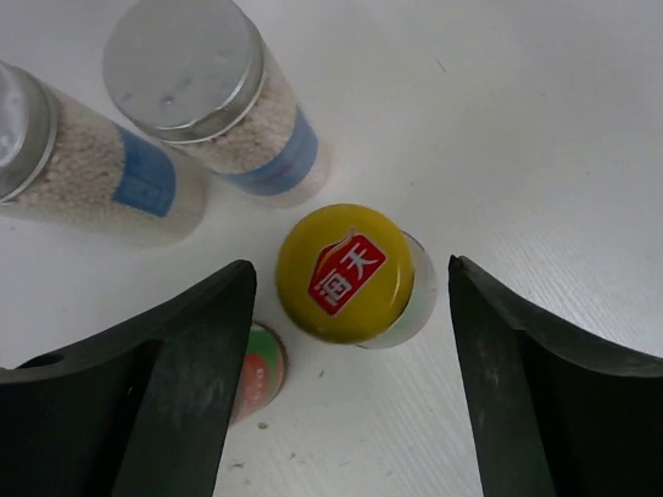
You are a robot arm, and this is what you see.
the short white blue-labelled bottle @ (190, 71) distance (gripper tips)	3.5 in
